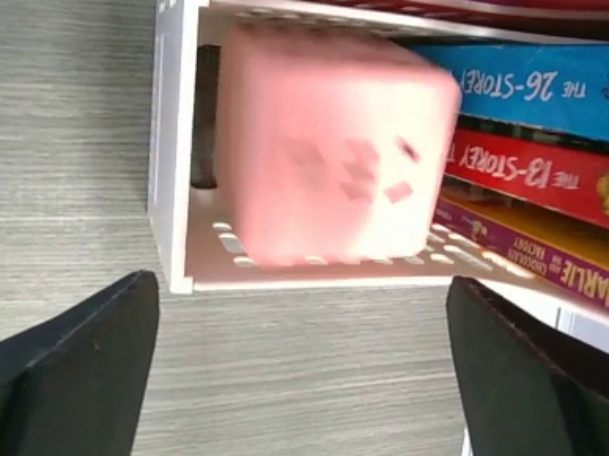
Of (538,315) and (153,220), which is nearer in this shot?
(153,220)

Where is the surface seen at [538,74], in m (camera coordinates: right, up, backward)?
(0.061, 0.040, -0.159)

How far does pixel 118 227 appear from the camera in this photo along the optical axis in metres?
0.257

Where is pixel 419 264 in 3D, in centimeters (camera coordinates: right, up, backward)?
(3.9, -1.3, -21.1)

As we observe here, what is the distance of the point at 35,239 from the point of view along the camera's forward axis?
9.80 inches

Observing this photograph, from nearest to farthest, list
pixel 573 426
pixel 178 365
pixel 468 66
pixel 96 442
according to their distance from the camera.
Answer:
pixel 573 426
pixel 96 442
pixel 468 66
pixel 178 365

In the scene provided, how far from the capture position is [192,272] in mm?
180

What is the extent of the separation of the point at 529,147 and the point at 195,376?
0.187 metres

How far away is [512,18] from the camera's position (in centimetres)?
18.6

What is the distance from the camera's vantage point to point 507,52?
0.561 feet

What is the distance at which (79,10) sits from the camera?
0.757ft

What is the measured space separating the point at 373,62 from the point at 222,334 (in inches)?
6.11

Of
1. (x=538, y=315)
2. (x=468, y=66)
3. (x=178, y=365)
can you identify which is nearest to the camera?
(x=468, y=66)

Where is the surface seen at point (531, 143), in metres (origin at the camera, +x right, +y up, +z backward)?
(0.061, 0.023, -0.165)

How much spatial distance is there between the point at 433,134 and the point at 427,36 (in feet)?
0.130

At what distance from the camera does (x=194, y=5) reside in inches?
6.16

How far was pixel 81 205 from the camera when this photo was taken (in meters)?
0.250

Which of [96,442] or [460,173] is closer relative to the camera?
[96,442]

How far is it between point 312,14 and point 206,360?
169 mm

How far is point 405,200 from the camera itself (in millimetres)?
191

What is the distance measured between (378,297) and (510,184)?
0.140 m

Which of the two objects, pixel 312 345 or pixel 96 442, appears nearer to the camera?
pixel 96 442
